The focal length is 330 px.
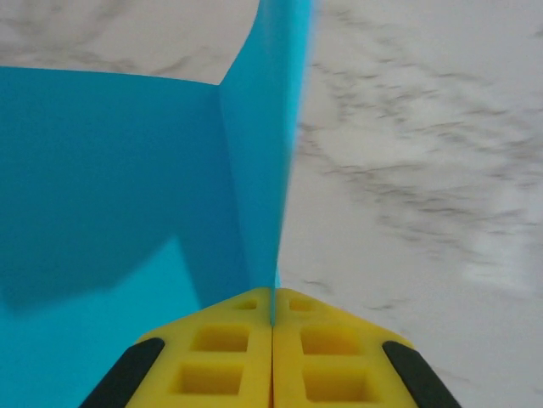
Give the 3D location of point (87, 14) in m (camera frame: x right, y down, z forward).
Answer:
(-0.175, -0.179, 0.314)

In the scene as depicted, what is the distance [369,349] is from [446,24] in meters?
0.263

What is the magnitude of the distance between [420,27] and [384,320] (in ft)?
0.686

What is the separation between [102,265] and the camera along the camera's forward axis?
189 millimetres

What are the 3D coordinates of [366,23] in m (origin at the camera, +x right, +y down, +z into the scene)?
(0.074, -0.137, 0.253)

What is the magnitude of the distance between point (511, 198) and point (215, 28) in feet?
0.839

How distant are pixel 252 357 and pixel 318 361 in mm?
12

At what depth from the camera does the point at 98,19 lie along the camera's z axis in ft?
1.017

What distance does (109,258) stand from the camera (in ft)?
0.626

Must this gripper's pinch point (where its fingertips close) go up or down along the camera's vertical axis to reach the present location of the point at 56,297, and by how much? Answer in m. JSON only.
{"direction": "down", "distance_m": 0.022}

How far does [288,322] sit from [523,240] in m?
0.195

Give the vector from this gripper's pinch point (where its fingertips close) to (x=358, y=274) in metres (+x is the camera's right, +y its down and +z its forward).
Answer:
(0.055, 0.016, 0.116)

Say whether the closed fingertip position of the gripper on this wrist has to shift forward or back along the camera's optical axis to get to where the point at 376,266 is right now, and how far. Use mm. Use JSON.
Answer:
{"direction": "forward", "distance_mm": 115}

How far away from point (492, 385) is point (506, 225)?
0.092 m

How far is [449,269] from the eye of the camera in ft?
0.660

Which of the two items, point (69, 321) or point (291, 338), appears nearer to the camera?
point (291, 338)

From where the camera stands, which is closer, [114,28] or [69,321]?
[69,321]

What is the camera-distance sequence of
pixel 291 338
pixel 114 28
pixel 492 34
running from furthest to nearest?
pixel 114 28, pixel 492 34, pixel 291 338

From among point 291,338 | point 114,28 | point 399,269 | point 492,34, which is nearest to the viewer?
point 291,338

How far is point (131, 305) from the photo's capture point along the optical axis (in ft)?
0.620

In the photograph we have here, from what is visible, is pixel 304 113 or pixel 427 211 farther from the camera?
pixel 304 113

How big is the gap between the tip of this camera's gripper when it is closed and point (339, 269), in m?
0.127

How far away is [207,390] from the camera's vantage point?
0.195ft

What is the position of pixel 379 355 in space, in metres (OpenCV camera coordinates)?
(0.019, 0.027, 0.059)

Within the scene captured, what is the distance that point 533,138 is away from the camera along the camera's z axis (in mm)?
210

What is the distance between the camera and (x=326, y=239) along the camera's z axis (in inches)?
8.67

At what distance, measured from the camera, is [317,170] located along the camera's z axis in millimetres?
233
